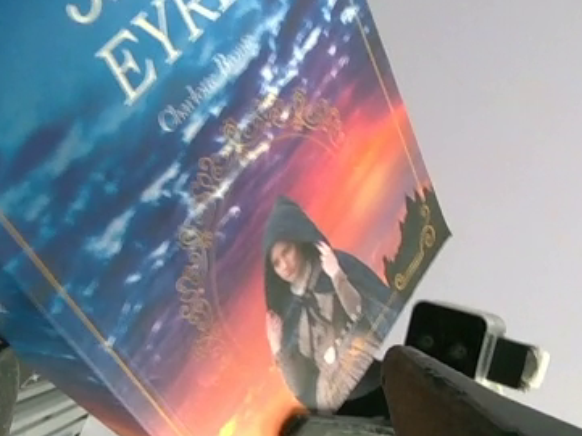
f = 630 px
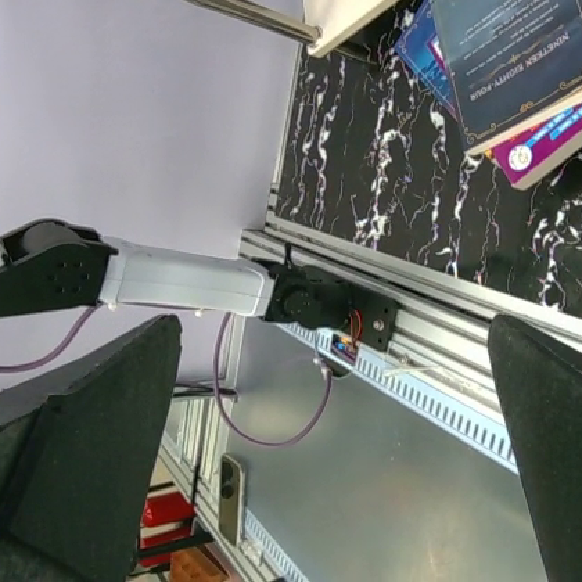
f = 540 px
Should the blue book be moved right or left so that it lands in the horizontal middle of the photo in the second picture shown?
left
